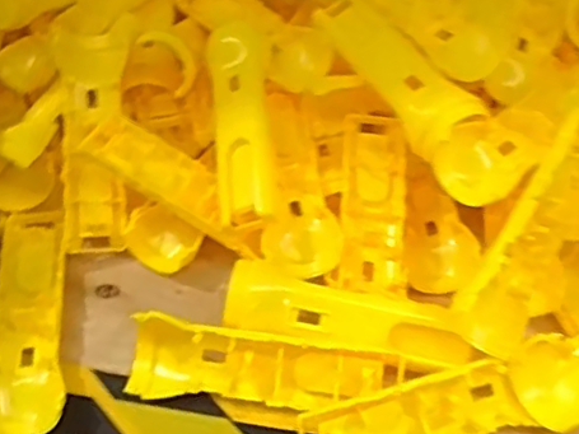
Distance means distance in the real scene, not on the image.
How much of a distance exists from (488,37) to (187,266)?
257 mm

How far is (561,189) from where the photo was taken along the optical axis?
45.8cm

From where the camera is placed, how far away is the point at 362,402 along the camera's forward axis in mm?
413

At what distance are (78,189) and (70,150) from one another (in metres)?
0.028

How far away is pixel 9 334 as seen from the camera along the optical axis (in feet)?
1.464

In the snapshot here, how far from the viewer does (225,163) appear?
0.489 m

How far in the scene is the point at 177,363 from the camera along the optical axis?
1.474 ft

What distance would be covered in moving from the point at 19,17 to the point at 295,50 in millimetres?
219

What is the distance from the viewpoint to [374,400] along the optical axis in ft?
1.360

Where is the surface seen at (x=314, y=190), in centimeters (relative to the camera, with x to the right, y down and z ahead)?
(1.8, -1.9, 50.5)

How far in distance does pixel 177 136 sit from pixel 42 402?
0.237 meters

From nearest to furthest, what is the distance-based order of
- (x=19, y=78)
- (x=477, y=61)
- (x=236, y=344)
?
(x=236, y=344)
(x=477, y=61)
(x=19, y=78)

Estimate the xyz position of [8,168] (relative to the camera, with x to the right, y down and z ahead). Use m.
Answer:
(-0.204, -0.035, 0.515)

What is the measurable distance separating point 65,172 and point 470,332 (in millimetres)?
288

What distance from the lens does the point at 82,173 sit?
0.503 m

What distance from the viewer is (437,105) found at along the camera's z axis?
0.458 meters

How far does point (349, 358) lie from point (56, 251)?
21.5 cm

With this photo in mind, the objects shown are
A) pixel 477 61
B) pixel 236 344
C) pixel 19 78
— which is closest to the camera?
pixel 236 344

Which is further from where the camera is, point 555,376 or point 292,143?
point 292,143

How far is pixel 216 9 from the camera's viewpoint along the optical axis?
1.973 ft

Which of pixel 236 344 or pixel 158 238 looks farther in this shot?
pixel 158 238

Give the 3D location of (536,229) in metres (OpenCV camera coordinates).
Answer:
(0.144, 0.007, 0.430)

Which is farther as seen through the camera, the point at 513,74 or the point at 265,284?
the point at 513,74
